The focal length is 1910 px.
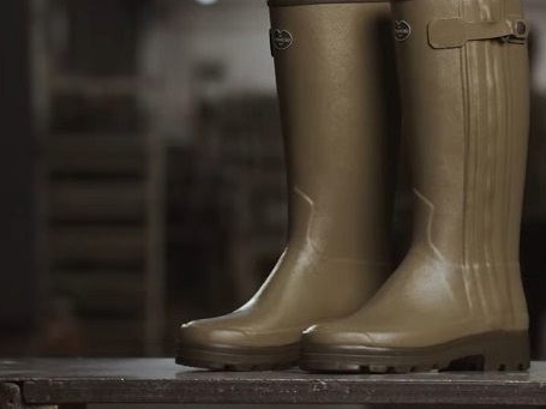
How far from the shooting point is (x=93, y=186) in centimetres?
1108

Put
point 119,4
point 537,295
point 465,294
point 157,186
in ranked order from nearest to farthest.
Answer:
point 465,294 < point 537,295 < point 157,186 < point 119,4

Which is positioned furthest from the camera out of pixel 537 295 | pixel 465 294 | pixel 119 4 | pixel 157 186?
pixel 119 4

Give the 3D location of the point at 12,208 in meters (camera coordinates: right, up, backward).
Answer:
(-1.42, -0.02, -10.60)

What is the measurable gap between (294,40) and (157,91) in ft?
55.6

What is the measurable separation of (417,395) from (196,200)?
32.8 ft

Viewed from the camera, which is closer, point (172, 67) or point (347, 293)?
point (347, 293)

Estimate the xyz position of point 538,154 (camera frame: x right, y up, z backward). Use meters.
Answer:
(0.88, 0.17, -6.31)

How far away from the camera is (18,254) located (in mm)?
10547

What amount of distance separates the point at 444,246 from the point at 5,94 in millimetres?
8539

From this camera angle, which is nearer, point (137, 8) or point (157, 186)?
point (157, 186)

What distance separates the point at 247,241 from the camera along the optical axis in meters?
11.0

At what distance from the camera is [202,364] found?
2408 mm

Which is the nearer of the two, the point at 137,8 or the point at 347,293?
the point at 347,293

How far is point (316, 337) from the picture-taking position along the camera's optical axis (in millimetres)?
2339

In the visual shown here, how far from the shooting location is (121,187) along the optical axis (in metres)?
11.0

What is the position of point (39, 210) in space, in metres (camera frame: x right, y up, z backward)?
(-1.29, -0.03, -10.68)

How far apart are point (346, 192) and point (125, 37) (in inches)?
713

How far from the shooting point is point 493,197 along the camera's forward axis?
248 centimetres

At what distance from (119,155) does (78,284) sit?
793mm

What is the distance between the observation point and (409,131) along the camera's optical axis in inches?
97.6

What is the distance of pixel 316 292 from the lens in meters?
2.53

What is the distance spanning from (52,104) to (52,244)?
129 cm
